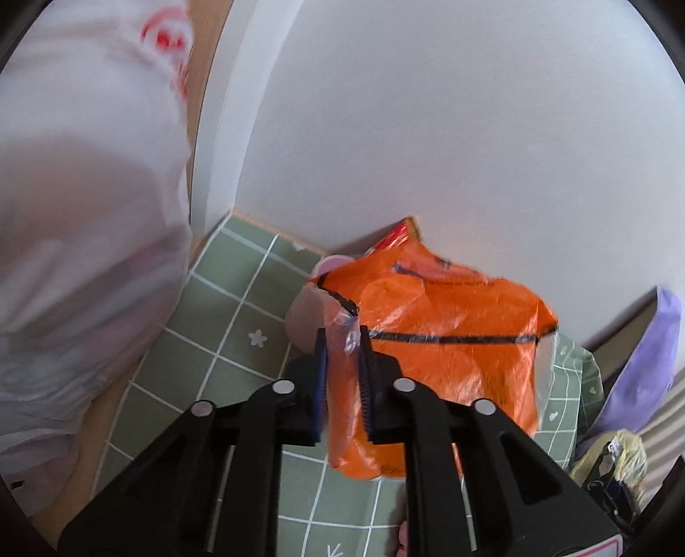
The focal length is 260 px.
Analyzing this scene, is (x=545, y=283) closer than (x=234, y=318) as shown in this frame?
No

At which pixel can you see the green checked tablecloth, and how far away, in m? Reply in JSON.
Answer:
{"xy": [239, 309], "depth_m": 0.192}

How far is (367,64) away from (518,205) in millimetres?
176

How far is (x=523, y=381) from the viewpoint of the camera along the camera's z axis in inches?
4.62

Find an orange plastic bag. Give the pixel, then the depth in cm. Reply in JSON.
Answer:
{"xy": [448, 342], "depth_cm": 13.5}

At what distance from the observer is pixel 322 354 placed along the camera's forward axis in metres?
0.10

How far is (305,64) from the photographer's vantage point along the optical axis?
0.15 metres

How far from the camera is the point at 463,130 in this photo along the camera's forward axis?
6.46 inches

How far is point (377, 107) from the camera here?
0.17 meters

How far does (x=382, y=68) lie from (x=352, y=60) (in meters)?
0.02

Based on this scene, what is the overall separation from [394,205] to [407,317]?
0.12m

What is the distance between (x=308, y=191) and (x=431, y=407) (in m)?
0.21

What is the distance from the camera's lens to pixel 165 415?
12.3 centimetres

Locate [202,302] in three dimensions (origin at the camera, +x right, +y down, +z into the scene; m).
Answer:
(-0.104, 0.022, 0.181)

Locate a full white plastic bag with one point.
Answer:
(76, 214)

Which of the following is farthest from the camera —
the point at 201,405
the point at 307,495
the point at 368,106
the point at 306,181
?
the point at 306,181

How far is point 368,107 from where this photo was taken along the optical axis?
16.9cm

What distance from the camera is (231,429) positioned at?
6.2 centimetres

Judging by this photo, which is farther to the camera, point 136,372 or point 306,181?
point 306,181

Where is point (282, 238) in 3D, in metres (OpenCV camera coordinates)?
(-0.054, -0.034, 0.248)
